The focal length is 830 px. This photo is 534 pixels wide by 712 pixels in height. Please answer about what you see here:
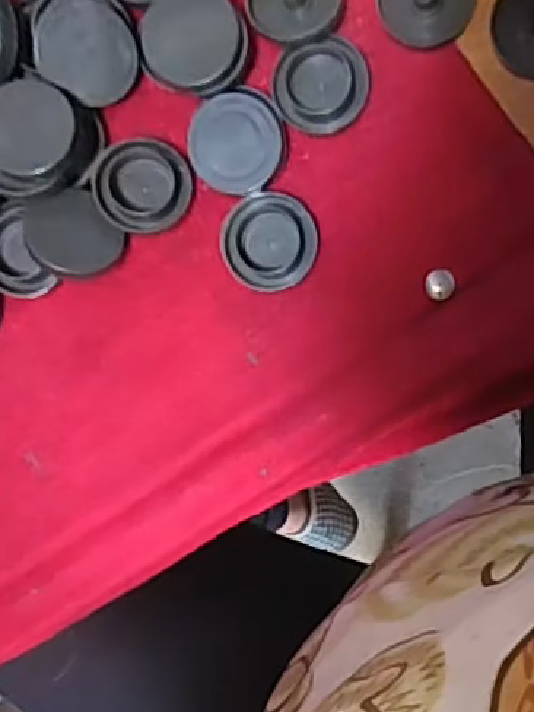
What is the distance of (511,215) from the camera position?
286mm

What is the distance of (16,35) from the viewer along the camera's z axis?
320 millimetres

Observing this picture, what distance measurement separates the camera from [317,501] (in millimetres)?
773

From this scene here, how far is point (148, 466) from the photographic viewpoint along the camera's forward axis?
0.314m

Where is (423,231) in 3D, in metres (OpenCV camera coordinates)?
(0.056, -0.043, 0.293)

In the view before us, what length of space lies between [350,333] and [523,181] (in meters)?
0.079

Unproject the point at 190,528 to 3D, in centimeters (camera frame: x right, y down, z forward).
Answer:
(-2.8, 6.6, 31.3)

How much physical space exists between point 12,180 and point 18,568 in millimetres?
140

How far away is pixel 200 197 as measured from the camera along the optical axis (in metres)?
0.311

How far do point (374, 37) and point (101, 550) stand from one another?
21.0 cm

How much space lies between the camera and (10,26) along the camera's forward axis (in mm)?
321

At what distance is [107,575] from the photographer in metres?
0.322

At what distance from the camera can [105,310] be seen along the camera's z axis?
320 millimetres

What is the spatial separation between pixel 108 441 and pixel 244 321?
68 mm

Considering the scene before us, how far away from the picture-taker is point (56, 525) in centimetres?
32.2

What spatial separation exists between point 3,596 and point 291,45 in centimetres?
22.7

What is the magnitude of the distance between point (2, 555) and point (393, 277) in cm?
18.1

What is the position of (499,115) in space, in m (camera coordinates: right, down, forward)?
(0.081, -0.081, 0.289)
